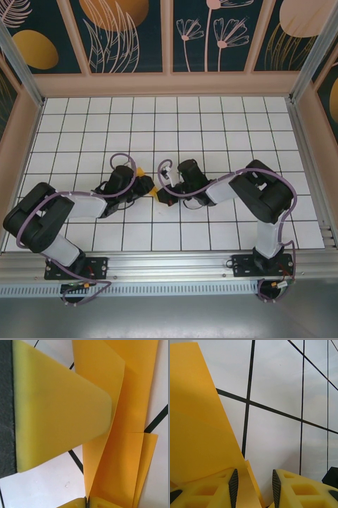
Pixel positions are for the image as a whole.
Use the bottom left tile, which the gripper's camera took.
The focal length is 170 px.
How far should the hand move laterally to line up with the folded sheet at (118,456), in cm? 1.8 cm to the right
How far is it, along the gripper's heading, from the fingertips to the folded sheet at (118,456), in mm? 16 mm
